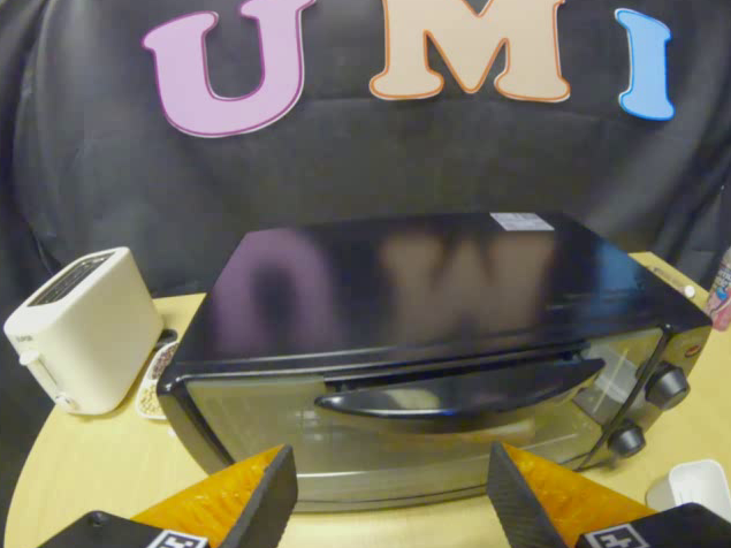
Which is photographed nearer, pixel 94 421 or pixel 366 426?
pixel 366 426

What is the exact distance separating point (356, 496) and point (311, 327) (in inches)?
6.09

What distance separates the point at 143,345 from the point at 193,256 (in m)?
0.275

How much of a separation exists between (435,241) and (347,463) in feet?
0.624

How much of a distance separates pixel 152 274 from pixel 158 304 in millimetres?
74

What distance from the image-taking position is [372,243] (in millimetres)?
285

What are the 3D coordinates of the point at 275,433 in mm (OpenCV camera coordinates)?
(-48, 92, 174)

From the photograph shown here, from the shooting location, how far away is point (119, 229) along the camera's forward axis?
2.056 ft

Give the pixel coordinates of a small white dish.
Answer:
[697, 485]

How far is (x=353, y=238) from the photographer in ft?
0.978

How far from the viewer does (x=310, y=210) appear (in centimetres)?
63.7

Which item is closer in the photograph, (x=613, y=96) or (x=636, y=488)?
(x=636, y=488)

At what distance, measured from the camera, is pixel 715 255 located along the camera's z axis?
68.6cm

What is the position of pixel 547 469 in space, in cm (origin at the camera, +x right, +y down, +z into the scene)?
(6.3, 7.7, 10.3)

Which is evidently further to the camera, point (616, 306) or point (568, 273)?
point (568, 273)

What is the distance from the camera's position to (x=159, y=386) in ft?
0.517

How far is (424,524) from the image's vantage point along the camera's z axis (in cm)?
23.2

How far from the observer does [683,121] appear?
1.707 feet
